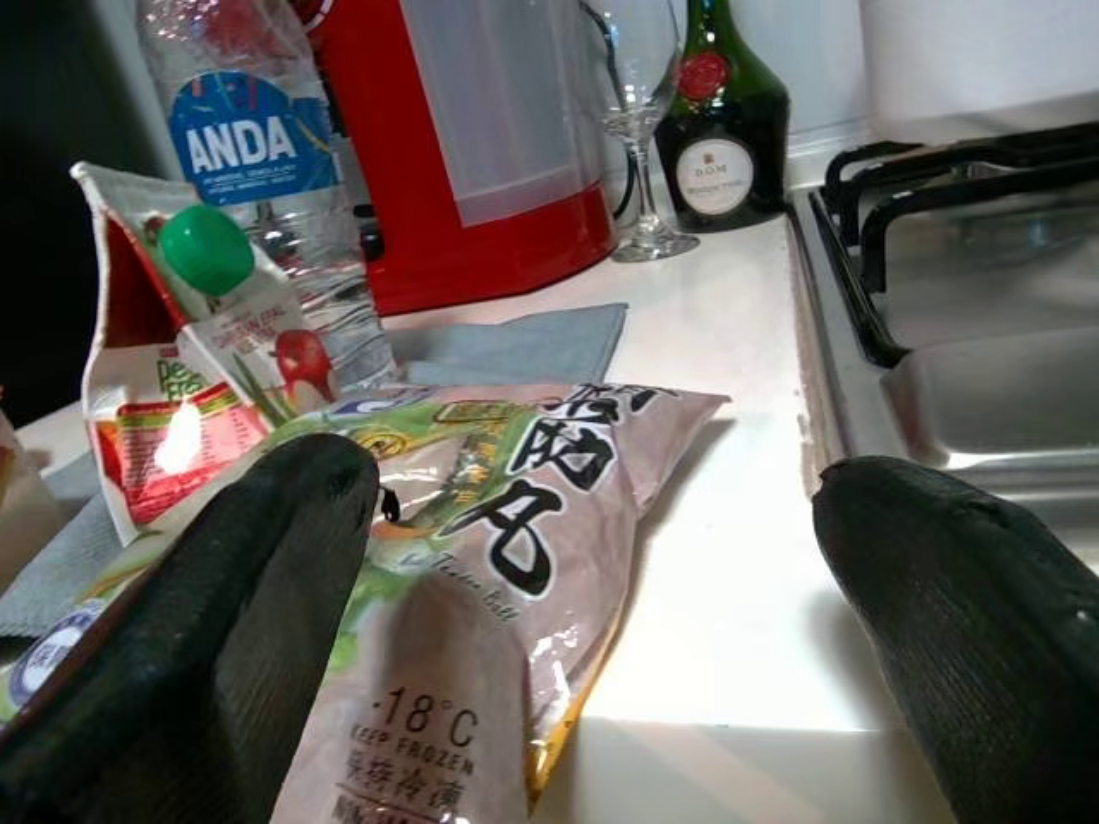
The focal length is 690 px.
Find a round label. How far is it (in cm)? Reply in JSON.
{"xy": [715, 170], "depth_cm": 48.3}
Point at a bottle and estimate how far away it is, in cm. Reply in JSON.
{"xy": [723, 129], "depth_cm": 47.1}
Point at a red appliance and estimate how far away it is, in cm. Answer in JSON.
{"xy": [471, 136], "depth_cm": 43.5}
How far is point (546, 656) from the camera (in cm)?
12.8
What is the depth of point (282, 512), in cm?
7.2
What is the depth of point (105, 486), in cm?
21.6
